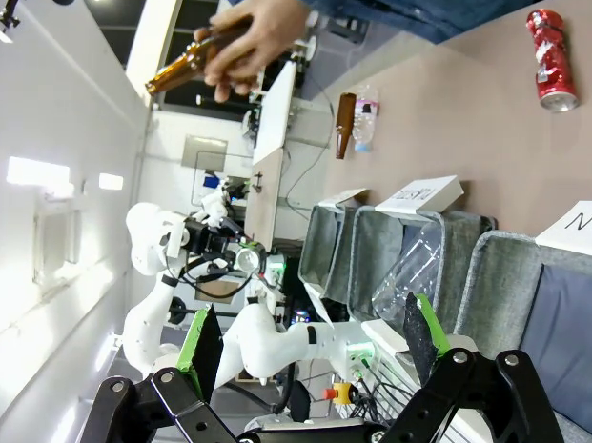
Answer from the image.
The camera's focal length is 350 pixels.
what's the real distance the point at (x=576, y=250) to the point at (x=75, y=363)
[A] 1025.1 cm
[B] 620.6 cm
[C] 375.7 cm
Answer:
C
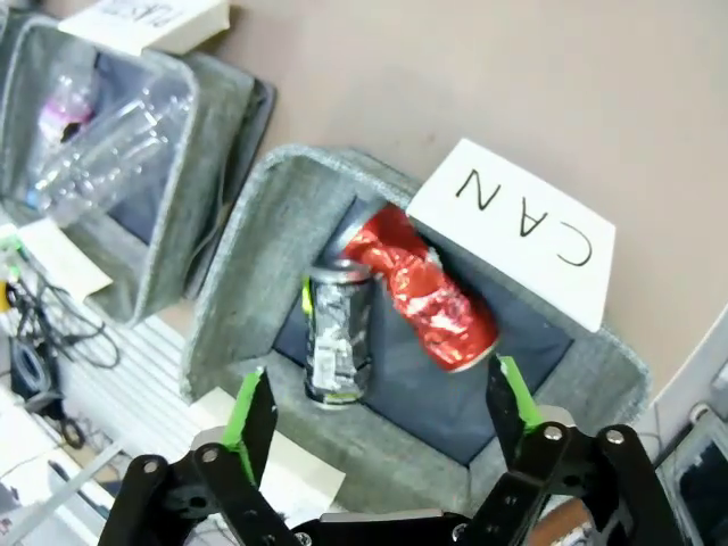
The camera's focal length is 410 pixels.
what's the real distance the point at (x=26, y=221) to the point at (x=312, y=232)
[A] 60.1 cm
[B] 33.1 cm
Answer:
B
